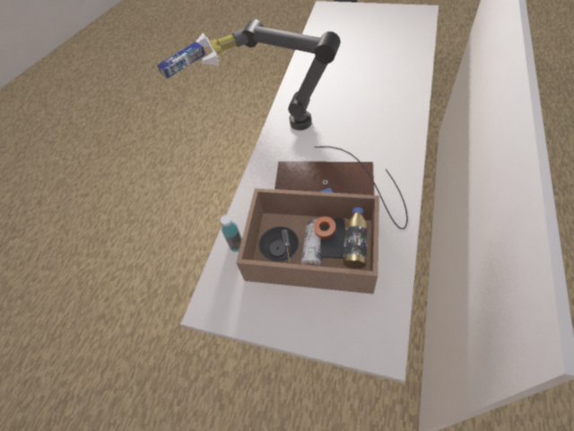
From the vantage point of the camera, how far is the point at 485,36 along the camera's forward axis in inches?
61.61

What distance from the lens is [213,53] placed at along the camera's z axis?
52.12 inches

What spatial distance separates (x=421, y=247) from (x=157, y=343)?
1.475 metres

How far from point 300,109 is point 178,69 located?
0.458 m

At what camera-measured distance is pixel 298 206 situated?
3.931 ft

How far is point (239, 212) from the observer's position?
127.3cm

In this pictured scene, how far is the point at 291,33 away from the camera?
125.1 cm

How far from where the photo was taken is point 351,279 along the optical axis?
1009 millimetres

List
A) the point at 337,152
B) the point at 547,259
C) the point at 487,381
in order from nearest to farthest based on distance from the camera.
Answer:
the point at 547,259
the point at 487,381
the point at 337,152

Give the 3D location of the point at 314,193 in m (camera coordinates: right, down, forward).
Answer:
(0.083, -0.066, 1.136)

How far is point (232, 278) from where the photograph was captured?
3.728 ft

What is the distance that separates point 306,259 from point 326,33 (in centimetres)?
70.1

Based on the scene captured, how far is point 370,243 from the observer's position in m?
1.149

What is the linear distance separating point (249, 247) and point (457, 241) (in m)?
0.839

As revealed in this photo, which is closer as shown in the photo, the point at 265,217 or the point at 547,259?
the point at 547,259

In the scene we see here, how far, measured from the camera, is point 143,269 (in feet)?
7.040

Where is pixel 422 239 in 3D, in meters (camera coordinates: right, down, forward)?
(0.753, 0.132, 2.081)

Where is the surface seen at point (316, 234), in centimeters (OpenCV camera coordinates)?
(8.5, 5.6, 109.2)

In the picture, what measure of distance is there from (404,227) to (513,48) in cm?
63.9

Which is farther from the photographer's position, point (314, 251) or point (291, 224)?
point (291, 224)

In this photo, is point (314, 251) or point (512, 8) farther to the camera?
point (512, 8)

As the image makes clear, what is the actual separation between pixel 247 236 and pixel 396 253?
17.77 inches

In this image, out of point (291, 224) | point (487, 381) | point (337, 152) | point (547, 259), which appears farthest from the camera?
point (337, 152)
